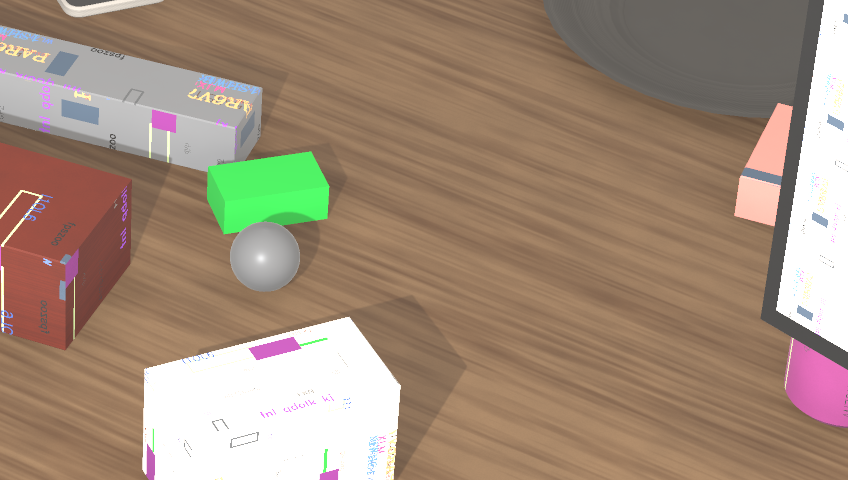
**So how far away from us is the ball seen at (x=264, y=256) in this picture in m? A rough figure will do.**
2.0 m

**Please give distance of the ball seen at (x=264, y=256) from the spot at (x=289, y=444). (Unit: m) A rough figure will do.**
0.2 m

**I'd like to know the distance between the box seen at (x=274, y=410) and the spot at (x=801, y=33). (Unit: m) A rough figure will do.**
0.6 m

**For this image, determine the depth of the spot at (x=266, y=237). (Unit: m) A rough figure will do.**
2.0 m

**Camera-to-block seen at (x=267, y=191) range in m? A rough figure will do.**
2.1 m

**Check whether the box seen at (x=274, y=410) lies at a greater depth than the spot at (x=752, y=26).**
no

